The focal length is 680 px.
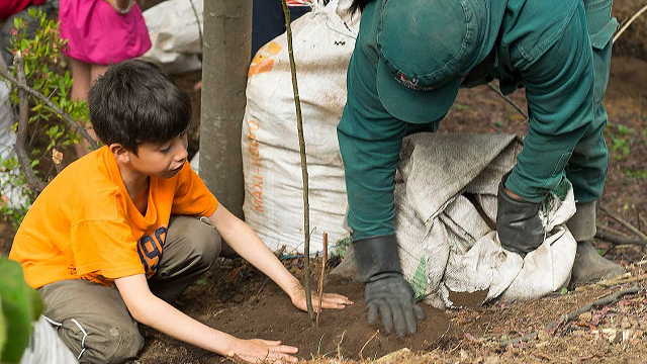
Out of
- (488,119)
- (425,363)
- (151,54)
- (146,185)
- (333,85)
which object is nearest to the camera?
(425,363)

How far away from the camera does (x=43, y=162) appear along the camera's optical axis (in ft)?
12.7

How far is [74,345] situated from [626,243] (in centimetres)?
220

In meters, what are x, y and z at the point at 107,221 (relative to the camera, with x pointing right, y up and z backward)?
(-0.63, -0.12, -1.96)

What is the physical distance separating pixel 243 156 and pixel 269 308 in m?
0.76

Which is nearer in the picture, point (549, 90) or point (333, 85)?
point (549, 90)

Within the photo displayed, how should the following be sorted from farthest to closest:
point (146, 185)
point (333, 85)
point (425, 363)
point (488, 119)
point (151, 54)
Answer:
point (488, 119), point (151, 54), point (333, 85), point (146, 185), point (425, 363)

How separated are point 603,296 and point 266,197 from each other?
136 cm

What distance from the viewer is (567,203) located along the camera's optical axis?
7.86ft

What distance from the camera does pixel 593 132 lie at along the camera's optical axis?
2.32 metres

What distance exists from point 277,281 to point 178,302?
1.49 feet

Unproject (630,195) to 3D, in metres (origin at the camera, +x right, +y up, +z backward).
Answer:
(1.76, -0.08, -3.88)

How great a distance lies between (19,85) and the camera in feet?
8.25

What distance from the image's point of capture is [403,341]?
2.10 metres

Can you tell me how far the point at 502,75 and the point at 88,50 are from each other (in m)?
2.09

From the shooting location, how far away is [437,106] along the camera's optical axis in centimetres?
195

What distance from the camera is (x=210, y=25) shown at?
8.51 feet

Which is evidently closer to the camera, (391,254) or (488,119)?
(391,254)

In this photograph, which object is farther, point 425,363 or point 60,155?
point 60,155

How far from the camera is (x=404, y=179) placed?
2.48 metres

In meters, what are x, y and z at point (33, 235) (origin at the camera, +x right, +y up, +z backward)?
(-0.91, -0.17, -2.13)

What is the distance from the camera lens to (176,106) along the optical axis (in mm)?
1987

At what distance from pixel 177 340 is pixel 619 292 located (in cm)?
145
